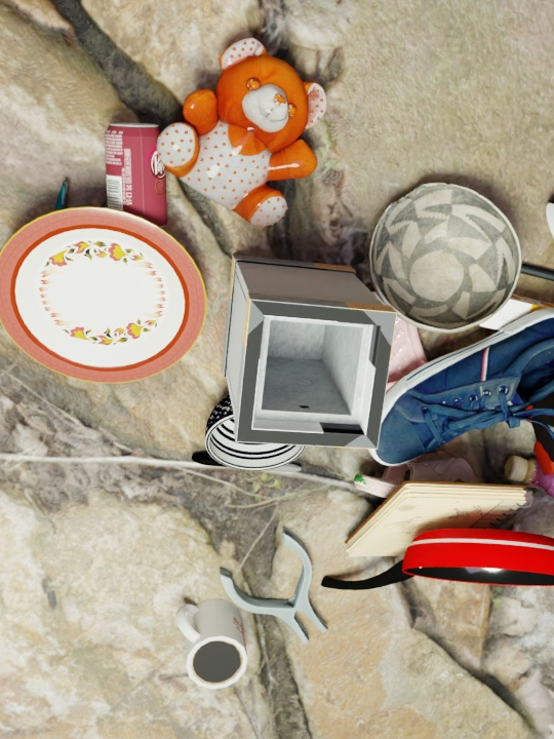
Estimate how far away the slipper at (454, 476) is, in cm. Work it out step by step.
Edge pixels: (351, 482), (532, 493)
Actual size across the line of sight: about 23.1 cm
Size in pixels = sqrt((532 - 351)^2 + (493 - 482)^2) = 181 px
Focal length: about 940 px
Distance = focal length * actual size / size in pixels = 940 * 23.1 / 181 = 120.0 cm
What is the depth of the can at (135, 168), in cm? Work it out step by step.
Edge pixels: (152, 123), (156, 224)
Actual size across the line of sight: about 11.0 cm
Size in pixels = sqrt((156 - 152)^2 + (224 - 123)^2) = 101 px
Distance = focal length * actual size / size in pixels = 940 * 11.0 / 101 = 102.4 cm
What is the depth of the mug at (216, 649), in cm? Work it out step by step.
Edge pixels: (212, 599), (212, 689)
Actual size across the line of sight: about 11.5 cm
Size in pixels = 689 - 599 = 90 px
Distance = focal length * actual size / size in pixels = 940 * 11.5 / 90 = 120.1 cm
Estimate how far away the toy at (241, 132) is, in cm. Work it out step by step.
Edge pixels: (294, 68), (203, 195)
Actual size across the line of sight: about 17.0 cm
Size in pixels = sqrt((294 - 203)^2 + (195 - 68)^2) = 156 px
Distance = focal length * actual size / size in pixels = 940 * 17.0 / 156 = 102.4 cm
